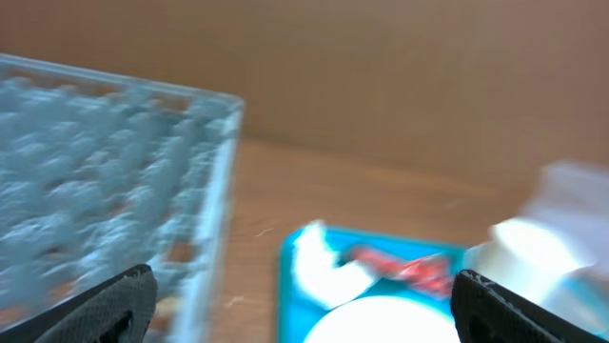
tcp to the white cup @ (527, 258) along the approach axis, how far I'd say 16.4 centimeters.
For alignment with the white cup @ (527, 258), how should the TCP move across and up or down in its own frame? You'd move 22.0 centimeters right and 13.8 centimeters down.
